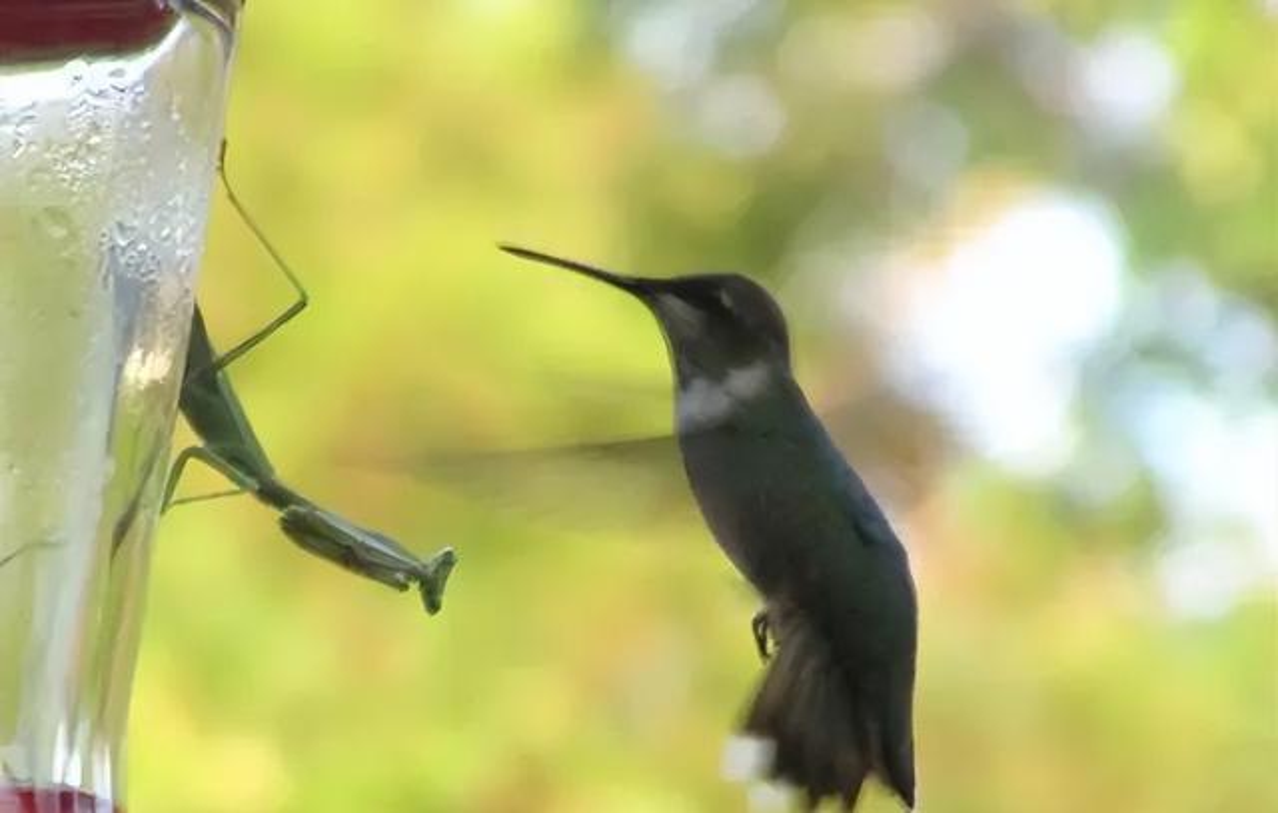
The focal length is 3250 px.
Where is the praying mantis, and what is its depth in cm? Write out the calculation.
Pixel: (258, 468)
Edges: (218, 160), (430, 612)
Apparent size = sqrt((430 - 218)^2 + (612 - 160)^2) = 499 px
Physical size: about 5.3 cm
Depth = focal length * physical size / apparent size = 3250 * 5.3 / 499 = 34.5 cm
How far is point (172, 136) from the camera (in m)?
0.339
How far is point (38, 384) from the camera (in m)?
0.332
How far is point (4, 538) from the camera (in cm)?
33.0
